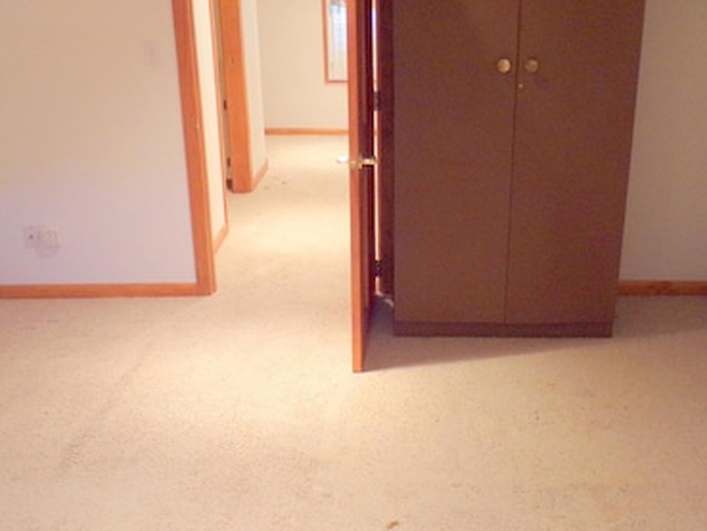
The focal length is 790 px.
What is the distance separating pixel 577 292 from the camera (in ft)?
10.7

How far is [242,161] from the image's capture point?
18.4ft

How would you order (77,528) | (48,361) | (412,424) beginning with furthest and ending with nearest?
1. (48,361)
2. (412,424)
3. (77,528)

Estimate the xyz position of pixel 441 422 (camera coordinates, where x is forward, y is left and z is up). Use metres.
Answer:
(2.73, -0.30, -0.54)

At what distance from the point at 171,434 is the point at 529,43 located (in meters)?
1.91

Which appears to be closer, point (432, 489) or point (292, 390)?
point (432, 489)

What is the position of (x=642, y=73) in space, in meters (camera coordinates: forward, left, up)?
(3.42, -1.28, 0.85)

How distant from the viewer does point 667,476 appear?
2395 mm

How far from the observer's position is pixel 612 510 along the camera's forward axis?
2.26 metres

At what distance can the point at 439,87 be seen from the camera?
9.96ft

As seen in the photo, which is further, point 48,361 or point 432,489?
point 48,361

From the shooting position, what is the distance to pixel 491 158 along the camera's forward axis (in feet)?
10.2

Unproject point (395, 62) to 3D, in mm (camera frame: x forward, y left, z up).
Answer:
(3034, -164, 785)

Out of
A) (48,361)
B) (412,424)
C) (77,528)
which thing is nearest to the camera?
(77,528)

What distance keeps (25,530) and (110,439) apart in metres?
0.46

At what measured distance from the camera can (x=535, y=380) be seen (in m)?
3.00

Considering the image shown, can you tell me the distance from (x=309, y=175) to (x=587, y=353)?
341cm

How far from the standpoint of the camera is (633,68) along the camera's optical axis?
9.65ft

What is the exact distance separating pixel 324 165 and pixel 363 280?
350 cm

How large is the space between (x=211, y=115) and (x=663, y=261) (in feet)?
8.05

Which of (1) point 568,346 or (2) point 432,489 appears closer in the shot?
(2) point 432,489

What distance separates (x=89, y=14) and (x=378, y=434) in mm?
2195

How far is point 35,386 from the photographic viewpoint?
10.1 feet
